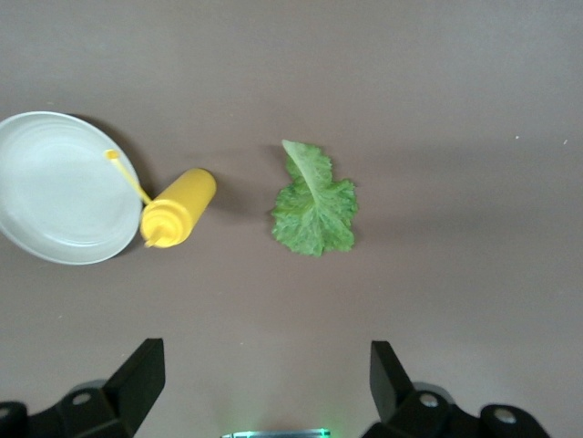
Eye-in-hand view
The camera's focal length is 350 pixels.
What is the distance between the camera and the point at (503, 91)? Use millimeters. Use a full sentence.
The point at (503, 91) lies at roughly 426 mm from the camera.

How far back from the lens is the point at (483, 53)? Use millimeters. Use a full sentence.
The camera is separated from the point at (483, 53) by 411 mm.

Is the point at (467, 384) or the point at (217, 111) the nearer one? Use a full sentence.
In the depth comparison of the point at (467, 384) and the point at (217, 111), the closer one is the point at (217, 111).

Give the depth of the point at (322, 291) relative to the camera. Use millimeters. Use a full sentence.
The distance from the camera to the point at (322, 291) comes out to 520 mm.

